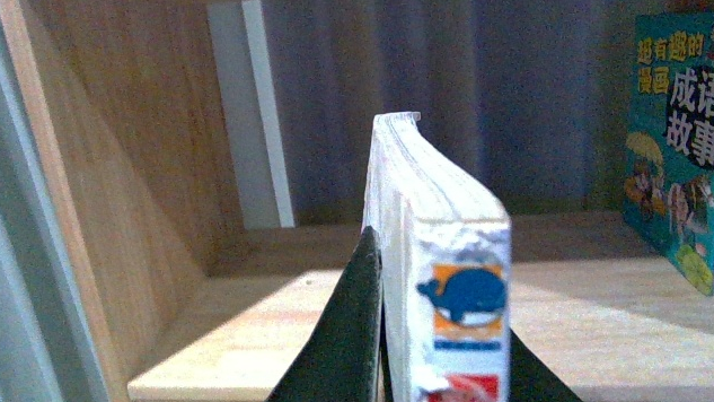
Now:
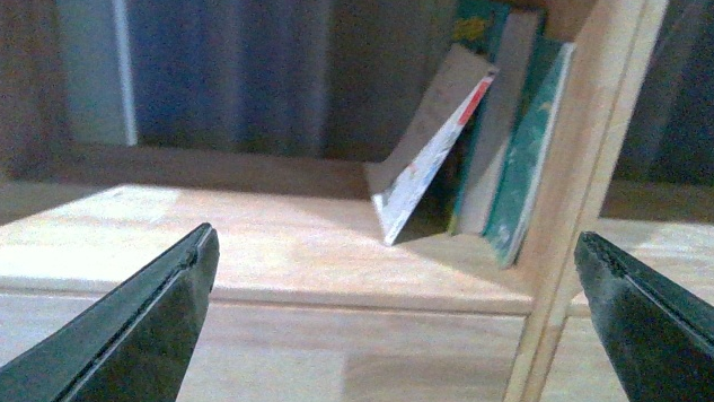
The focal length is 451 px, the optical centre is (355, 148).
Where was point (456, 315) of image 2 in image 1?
out of view
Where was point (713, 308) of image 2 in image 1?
on the gripper
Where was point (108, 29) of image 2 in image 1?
[260, 116]
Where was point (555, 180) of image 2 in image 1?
out of view
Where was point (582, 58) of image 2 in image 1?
out of view
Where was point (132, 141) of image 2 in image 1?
[289, 221]
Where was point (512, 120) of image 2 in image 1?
out of view
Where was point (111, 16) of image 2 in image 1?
[261, 103]
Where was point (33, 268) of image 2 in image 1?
[262, 375]
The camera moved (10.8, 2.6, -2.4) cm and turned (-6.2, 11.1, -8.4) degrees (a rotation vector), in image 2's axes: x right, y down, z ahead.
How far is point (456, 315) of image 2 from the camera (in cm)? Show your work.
In image 1: out of view, so can't triangulate
Depth ≈ 40.9 cm
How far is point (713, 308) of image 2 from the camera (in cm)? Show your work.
In image 1: it moves with the camera, so can't triangulate
Depth ≈ 7.5 cm
